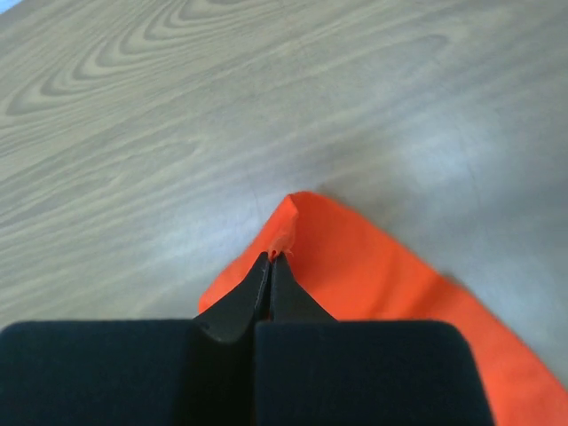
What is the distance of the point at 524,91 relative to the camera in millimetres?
170

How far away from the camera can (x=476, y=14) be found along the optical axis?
0.562ft

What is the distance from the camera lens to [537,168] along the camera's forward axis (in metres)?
0.17

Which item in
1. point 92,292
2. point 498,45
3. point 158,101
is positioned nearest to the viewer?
point 498,45

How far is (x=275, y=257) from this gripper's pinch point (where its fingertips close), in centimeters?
1.2

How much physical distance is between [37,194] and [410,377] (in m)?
0.29

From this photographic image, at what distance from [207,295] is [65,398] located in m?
0.20

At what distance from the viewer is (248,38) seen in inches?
7.90

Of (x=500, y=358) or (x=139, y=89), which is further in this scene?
(x=139, y=89)

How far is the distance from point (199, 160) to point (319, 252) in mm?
94

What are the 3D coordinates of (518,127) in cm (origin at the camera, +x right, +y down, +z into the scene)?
(11.6, -4.4, 17.2)

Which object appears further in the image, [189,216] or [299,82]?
[189,216]

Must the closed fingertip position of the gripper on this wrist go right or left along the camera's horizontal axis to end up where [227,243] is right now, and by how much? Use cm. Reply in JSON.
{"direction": "left", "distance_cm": 3.1}

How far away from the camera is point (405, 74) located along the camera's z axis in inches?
7.18

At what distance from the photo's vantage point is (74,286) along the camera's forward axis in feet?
0.83

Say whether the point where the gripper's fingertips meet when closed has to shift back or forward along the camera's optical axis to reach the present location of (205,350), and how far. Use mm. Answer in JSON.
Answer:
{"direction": "back", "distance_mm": 107}

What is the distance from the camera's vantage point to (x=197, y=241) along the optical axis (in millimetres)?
224

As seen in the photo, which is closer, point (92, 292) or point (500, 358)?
point (500, 358)

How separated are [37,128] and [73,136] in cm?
3.1

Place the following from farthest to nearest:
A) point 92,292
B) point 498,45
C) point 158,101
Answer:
point 92,292
point 158,101
point 498,45

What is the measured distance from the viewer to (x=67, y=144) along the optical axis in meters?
0.24

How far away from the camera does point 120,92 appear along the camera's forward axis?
22.5cm

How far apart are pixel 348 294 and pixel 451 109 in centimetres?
11.4

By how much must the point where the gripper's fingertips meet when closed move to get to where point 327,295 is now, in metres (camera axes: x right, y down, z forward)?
(0.030, 0.027, 0.053)

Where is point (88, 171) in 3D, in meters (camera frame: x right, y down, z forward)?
(-0.137, -0.030, 0.238)

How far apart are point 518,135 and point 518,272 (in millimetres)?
71

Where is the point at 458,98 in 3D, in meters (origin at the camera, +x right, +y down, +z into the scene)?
(0.088, -0.060, 0.178)
